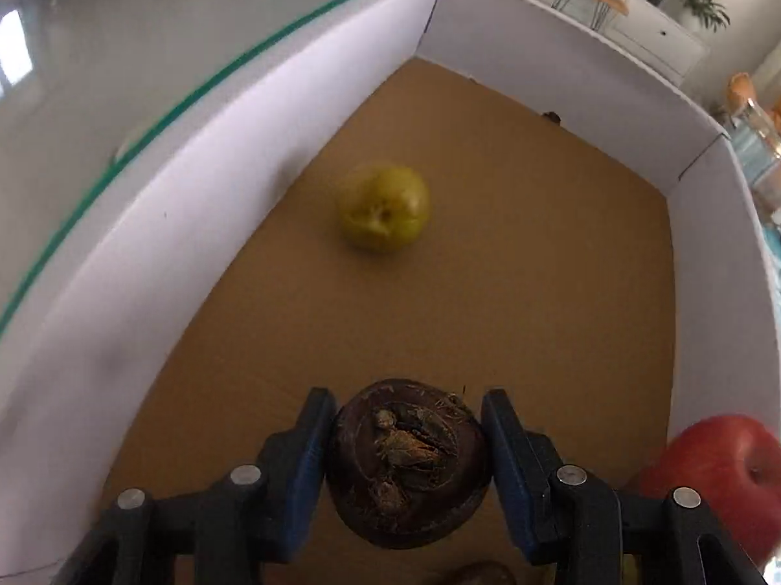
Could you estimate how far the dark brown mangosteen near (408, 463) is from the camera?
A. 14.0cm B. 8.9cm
B.
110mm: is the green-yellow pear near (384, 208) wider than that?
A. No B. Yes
A.
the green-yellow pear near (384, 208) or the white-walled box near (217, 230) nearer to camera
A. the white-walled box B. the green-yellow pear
A.
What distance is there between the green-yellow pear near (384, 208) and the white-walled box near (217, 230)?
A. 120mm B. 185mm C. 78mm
C.
